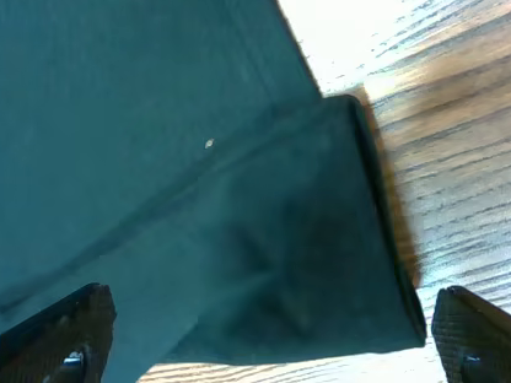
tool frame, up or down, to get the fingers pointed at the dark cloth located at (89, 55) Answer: Up
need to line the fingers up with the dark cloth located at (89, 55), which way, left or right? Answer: Left
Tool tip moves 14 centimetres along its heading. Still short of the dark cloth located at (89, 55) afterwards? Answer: No
